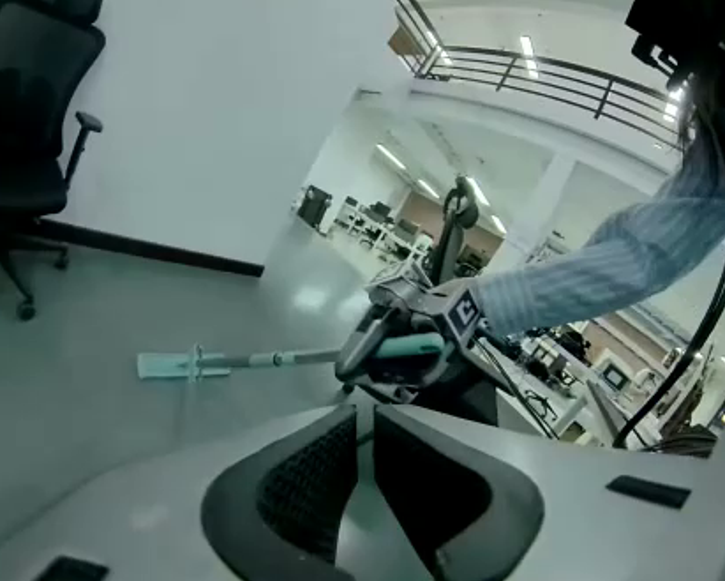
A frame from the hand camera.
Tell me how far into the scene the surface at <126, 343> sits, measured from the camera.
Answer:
About 0.855 metres from the camera.
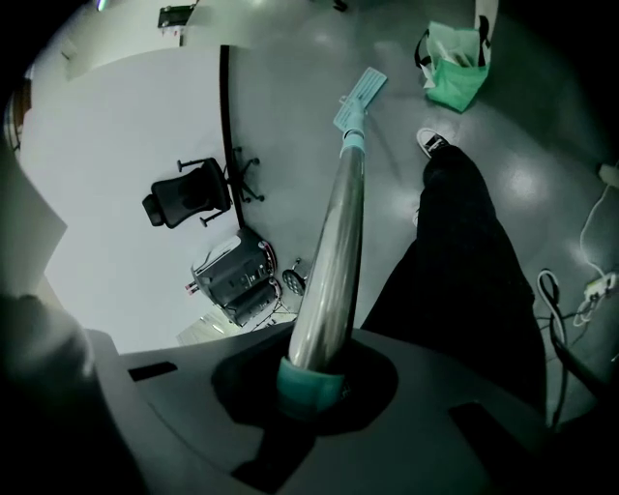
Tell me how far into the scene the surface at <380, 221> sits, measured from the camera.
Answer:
About 0.824 metres from the camera.
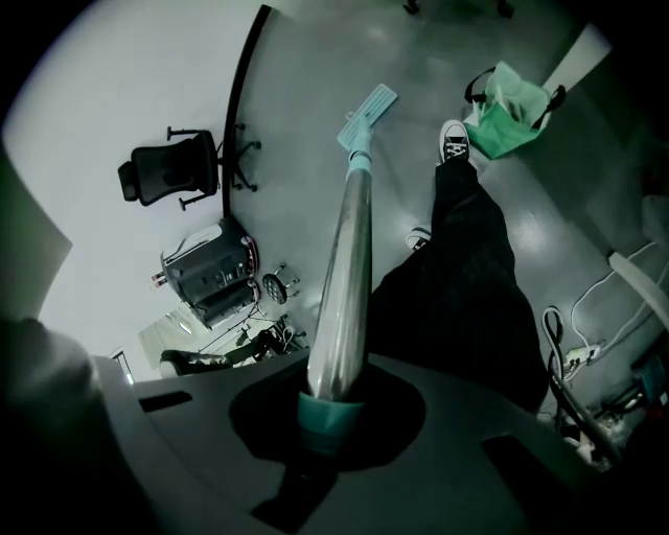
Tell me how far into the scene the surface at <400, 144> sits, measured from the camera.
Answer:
About 0.576 metres from the camera.
